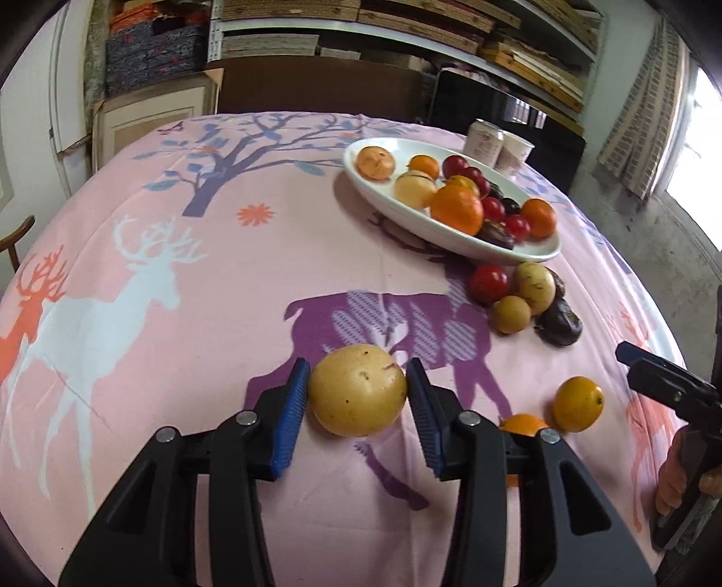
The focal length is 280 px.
Pixel (296, 74) is at a depth of 80.9 centimeters.
Comparing how far pixel (209, 297) and pixel (544, 441) are from the camera, the nearer is pixel (544, 441).
The distance separating pixel (362, 98) and pixel (319, 377) is roughly 117.3 centimeters.
Pixel (319, 377) sits 10.9 centimeters from the camera.
